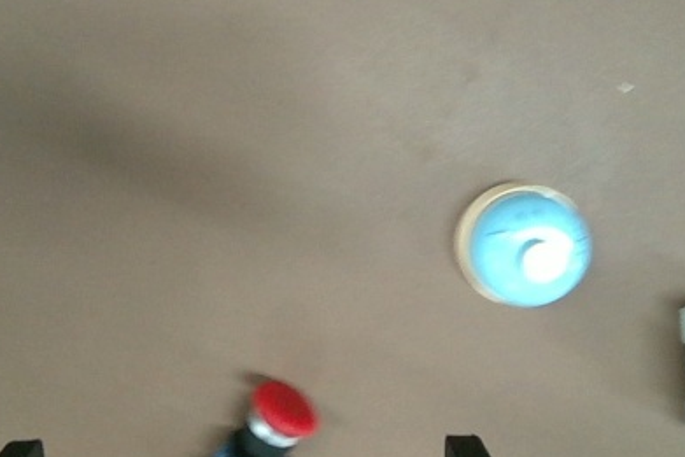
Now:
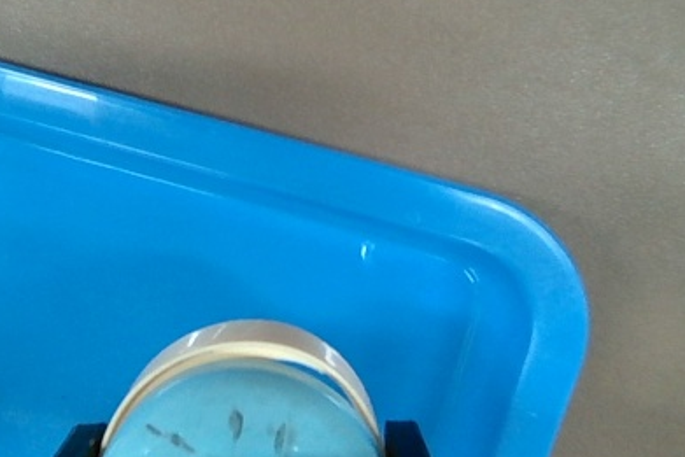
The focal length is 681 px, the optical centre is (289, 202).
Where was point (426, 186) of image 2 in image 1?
out of view
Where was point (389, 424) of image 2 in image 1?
on the gripper
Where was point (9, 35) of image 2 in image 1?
out of view
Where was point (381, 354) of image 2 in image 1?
out of view
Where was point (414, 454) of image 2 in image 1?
on the gripper
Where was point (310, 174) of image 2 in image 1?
out of view
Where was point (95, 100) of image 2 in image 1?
out of view
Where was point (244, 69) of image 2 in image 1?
out of view
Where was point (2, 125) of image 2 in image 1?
out of view
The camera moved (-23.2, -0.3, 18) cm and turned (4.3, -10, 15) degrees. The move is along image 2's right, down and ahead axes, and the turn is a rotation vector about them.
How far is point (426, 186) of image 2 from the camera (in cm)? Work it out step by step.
In image 1: out of view, so can't triangulate
Estimated depth ≈ 16.9 cm
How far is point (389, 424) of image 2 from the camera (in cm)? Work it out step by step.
In image 1: it moves with the camera, so can't triangulate
Estimated depth ≈ 15.0 cm
